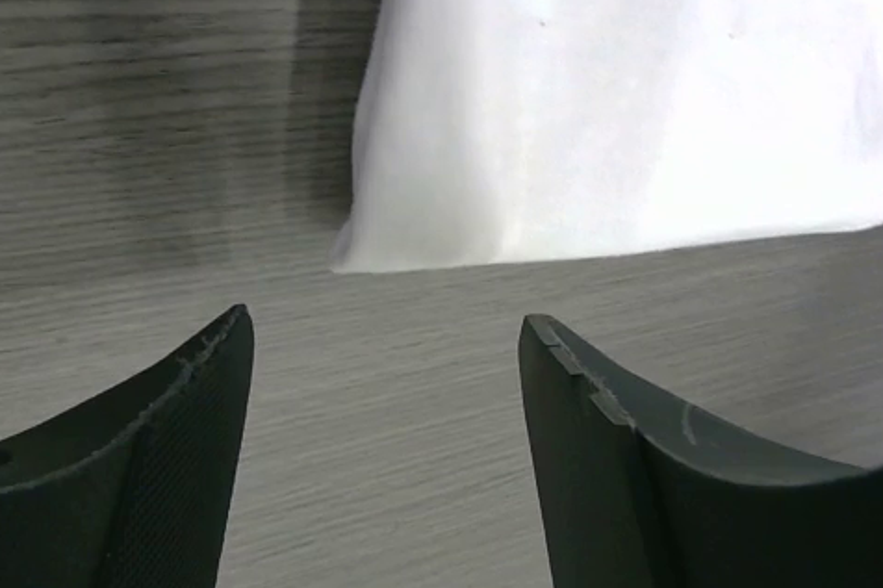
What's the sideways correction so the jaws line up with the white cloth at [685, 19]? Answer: 6.0 cm right
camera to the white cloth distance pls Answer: 14.7 cm
